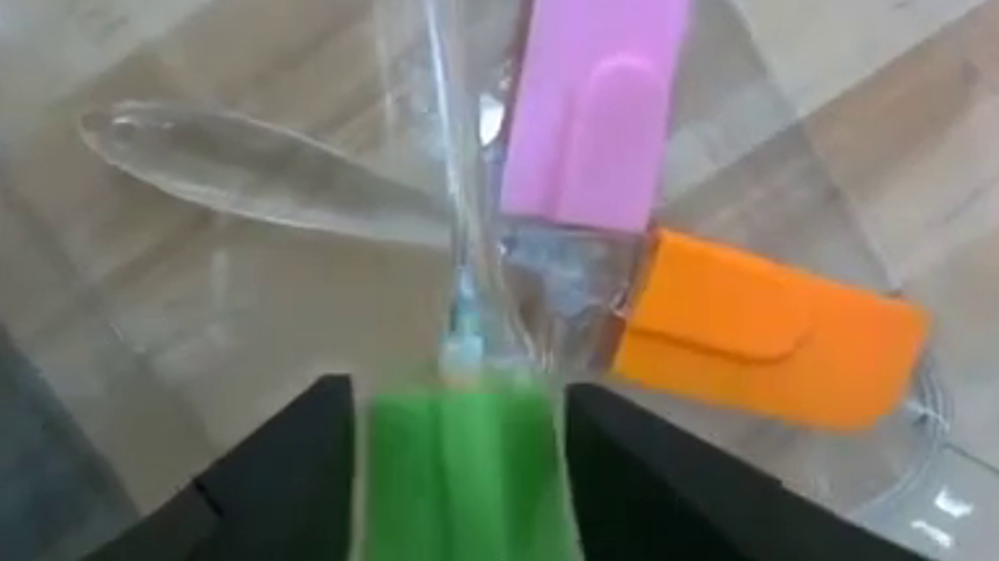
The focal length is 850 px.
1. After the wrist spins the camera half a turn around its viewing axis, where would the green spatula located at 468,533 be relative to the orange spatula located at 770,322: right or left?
right
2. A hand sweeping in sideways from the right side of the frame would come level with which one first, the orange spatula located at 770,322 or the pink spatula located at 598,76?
the orange spatula
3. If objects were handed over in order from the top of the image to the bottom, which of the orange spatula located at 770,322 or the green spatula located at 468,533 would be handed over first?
the orange spatula
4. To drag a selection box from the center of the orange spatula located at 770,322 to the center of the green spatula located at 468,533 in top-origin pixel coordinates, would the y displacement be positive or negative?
positive
